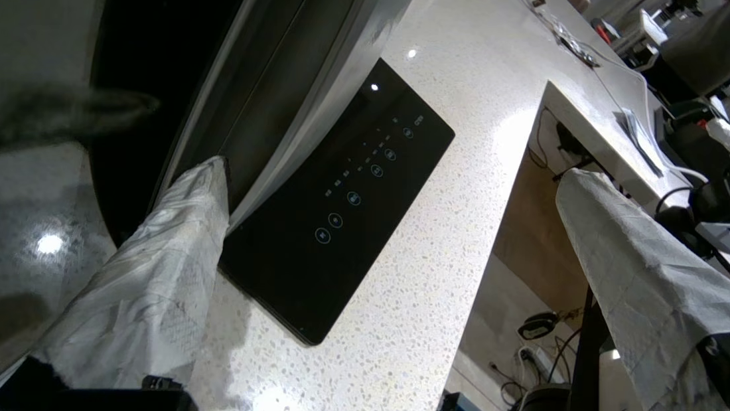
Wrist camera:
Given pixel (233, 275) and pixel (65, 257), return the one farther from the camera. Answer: pixel (233, 275)
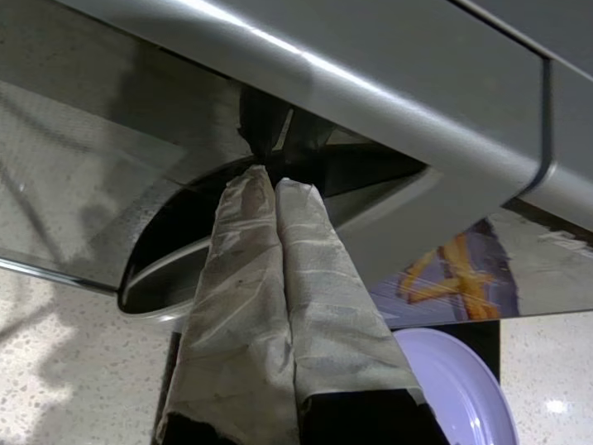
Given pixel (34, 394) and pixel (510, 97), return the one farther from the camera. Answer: pixel (34, 394)
